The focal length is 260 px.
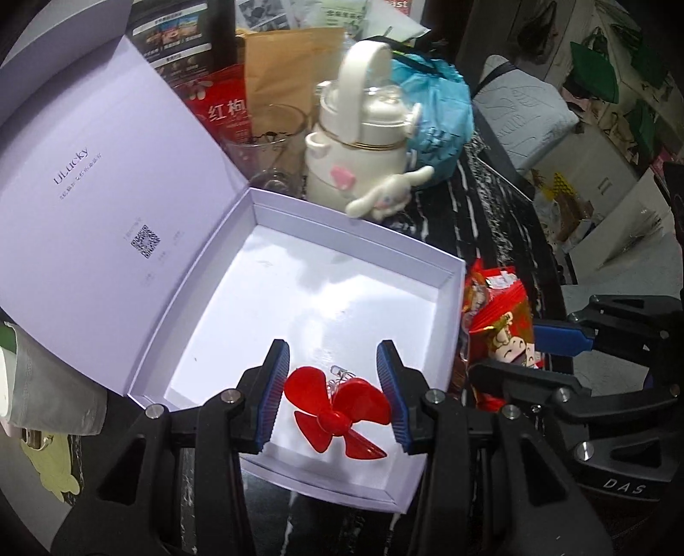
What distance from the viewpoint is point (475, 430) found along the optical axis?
0.209 feet

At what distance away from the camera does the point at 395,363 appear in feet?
0.326

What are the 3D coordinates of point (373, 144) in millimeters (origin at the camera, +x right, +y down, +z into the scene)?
(32, -103, 190)

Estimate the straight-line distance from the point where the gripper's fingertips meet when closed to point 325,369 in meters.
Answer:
0.104

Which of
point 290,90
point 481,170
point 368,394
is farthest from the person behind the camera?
point 481,170

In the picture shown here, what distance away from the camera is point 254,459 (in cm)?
15.8

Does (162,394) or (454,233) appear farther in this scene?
(454,233)

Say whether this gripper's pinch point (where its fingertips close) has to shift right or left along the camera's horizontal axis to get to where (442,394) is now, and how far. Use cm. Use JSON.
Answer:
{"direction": "right", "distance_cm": 3.7}

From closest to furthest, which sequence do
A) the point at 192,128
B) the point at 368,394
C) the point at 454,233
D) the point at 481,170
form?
1. the point at 368,394
2. the point at 192,128
3. the point at 454,233
4. the point at 481,170

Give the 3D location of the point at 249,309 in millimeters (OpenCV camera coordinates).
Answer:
(-80, 34, 241)

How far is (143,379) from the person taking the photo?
0.513ft

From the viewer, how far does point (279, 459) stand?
0.583 ft

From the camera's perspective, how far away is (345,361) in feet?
0.743

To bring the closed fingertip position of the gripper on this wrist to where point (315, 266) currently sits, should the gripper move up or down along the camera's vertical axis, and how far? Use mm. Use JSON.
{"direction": "up", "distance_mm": 42}

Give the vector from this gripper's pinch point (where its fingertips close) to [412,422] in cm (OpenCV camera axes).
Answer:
(2.5, 1.1, -6.1)

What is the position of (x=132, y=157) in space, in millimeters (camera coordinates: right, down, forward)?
(-153, -89, 142)

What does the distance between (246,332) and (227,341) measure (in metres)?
0.020

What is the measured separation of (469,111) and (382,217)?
0.608 feet

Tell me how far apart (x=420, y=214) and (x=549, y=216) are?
188.3 centimetres

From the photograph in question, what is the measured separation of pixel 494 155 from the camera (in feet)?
1.413

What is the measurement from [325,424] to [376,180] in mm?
189

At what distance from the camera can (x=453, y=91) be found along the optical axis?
0.748ft

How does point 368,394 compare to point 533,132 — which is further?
point 533,132

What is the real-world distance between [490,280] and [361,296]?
0.166m

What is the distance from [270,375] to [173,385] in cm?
17.5

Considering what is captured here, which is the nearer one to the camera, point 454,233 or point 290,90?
point 290,90

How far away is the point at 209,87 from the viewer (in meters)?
0.206
